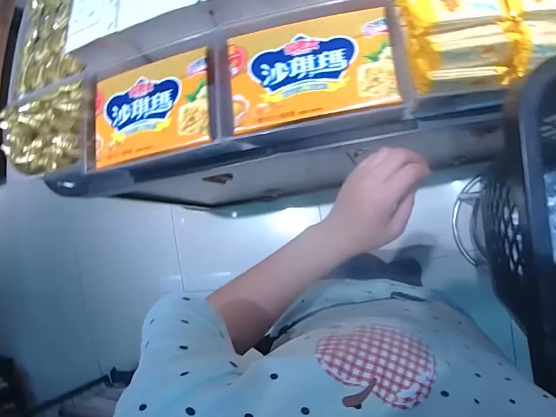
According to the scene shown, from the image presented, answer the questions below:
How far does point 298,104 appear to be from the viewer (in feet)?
1.96

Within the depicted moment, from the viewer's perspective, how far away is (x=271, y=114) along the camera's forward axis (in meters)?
0.61

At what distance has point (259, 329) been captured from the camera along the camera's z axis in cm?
39.4

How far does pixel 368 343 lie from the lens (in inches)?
9.09

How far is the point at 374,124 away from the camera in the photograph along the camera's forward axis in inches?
26.67

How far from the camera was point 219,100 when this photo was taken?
24.77 inches

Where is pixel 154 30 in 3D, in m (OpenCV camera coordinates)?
(-0.229, -0.293, 0.620)

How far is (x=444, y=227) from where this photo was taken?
1319 mm

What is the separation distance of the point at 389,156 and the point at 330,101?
26.2 centimetres

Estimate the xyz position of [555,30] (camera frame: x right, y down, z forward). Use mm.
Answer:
(376, -246, 414)

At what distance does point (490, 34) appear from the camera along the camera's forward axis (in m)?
0.43

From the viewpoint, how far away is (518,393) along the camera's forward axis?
23.3cm

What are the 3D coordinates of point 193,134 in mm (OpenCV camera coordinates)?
(-143, -117, 647)
